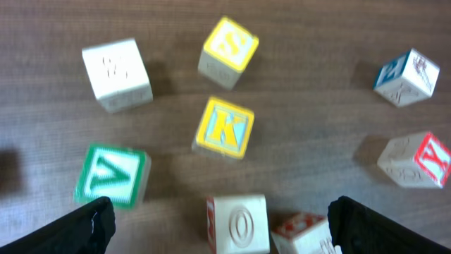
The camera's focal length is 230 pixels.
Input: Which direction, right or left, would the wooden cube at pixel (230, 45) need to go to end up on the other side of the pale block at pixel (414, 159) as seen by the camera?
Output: right
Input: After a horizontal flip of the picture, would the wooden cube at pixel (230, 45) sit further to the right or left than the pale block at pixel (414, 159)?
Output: right
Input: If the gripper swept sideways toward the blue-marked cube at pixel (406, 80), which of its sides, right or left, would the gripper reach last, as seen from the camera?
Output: right
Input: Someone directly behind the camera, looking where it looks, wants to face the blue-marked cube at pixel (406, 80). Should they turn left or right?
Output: right
